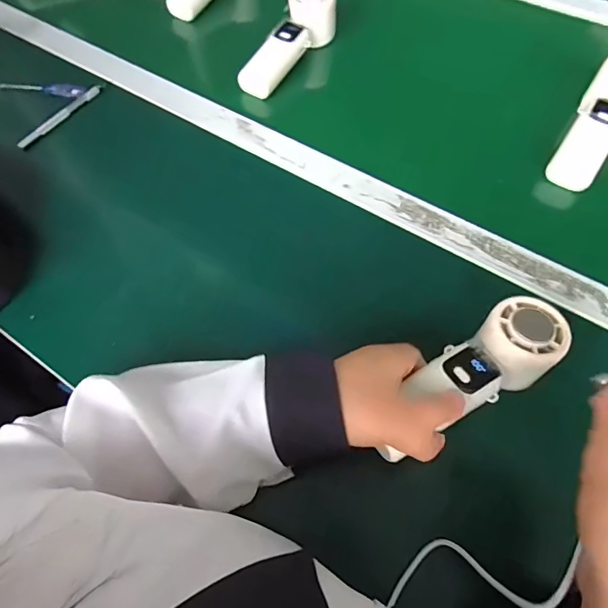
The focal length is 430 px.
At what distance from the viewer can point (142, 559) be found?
7.86 inches

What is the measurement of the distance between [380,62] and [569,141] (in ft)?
1.452

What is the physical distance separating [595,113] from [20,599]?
1.929 feet

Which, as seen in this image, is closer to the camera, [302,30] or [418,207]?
[418,207]

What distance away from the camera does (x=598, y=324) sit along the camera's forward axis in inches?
14.73

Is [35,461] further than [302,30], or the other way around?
[302,30]

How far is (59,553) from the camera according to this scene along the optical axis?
17.9cm

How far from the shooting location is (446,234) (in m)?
0.417

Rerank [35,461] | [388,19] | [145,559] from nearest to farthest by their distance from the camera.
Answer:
[145,559], [35,461], [388,19]

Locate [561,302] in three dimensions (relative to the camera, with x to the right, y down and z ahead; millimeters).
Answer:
(228, -1, 383)

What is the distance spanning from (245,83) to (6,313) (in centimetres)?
36.1

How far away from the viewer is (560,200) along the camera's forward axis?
1.512 feet

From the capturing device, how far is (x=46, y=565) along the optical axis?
6.78 inches

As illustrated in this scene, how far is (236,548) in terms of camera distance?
0.741 ft

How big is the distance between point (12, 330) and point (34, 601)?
296mm

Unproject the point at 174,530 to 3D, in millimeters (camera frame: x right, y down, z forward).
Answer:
(-68, 119, 219)

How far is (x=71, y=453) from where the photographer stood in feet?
0.867

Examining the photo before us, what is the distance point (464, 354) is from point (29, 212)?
0.430 m

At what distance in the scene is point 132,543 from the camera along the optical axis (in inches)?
8.00

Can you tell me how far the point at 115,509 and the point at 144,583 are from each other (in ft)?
0.127

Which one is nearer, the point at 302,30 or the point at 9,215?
the point at 9,215

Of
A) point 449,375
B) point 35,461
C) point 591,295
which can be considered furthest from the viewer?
point 591,295

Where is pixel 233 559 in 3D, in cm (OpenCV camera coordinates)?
(-3.7, 13.4, 22.0)
